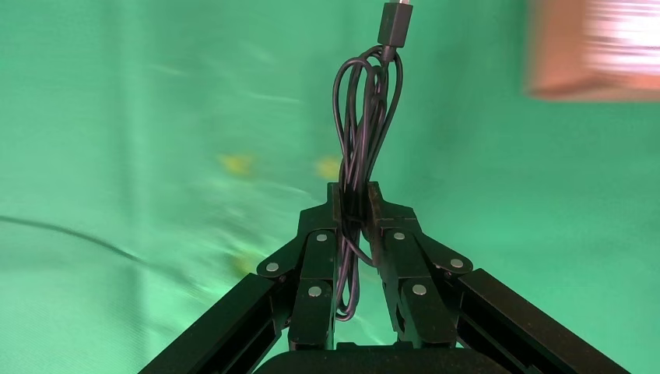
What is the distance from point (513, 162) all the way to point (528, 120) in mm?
31

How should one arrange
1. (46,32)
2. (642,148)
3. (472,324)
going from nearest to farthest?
1. (472,324)
2. (46,32)
3. (642,148)

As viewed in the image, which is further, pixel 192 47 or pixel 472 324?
pixel 192 47

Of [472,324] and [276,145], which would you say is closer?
[472,324]

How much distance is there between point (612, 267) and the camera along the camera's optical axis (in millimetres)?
266

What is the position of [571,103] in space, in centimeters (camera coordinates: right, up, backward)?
(17.0, 6.2, -23.9)

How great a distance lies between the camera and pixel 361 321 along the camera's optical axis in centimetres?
23.3

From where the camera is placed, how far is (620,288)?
271 millimetres

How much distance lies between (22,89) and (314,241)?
18.6 cm

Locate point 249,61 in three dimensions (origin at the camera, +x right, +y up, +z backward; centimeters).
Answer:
(-4.8, 7.6, -19.8)

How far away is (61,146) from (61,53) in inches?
1.96

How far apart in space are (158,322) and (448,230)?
7.70 inches

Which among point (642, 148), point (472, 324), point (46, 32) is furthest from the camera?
point (642, 148)

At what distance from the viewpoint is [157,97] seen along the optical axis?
19.1cm

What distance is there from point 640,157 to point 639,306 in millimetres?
124

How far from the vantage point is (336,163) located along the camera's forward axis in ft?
0.717

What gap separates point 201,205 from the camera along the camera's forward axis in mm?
206

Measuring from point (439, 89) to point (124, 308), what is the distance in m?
0.238

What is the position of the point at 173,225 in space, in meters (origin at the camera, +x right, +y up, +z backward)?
(-0.096, -0.021, -0.203)

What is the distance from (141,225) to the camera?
0.199 meters

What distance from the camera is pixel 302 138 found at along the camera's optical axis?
0.697 feet

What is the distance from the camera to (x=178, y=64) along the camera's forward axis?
0.623 ft

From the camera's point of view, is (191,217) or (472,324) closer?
(472,324)
